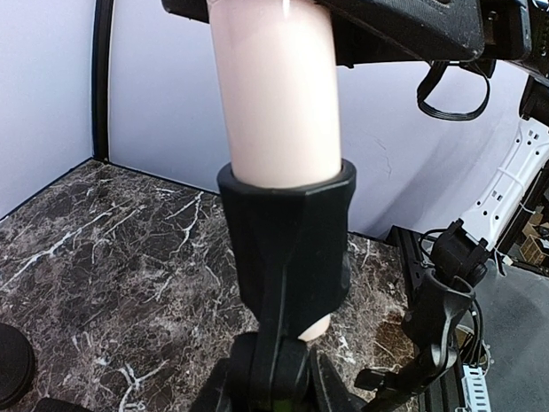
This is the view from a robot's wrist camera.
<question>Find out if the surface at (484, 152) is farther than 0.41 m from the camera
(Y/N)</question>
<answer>Y.</answer>
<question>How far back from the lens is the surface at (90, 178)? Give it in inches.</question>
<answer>Around 21.8 in.</answer>
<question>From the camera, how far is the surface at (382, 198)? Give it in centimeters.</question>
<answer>Around 61.4 cm.</answer>
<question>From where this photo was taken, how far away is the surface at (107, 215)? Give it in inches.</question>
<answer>Around 18.7 in.</answer>
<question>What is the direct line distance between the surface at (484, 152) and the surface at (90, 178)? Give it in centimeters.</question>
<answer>Around 81.8 cm.</answer>
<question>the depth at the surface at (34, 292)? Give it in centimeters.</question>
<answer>Around 30.7 cm.</answer>
